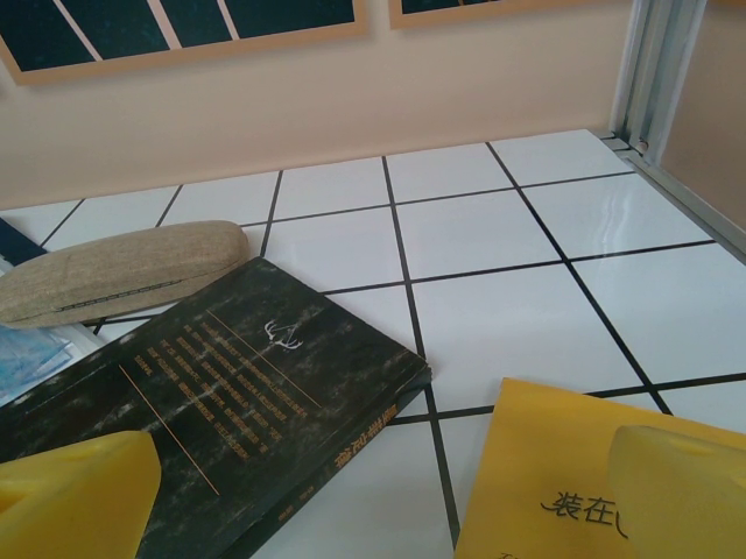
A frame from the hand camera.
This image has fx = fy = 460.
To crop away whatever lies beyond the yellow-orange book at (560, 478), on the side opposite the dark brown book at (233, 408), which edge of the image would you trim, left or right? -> right
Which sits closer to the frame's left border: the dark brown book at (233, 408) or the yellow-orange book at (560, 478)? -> the dark brown book
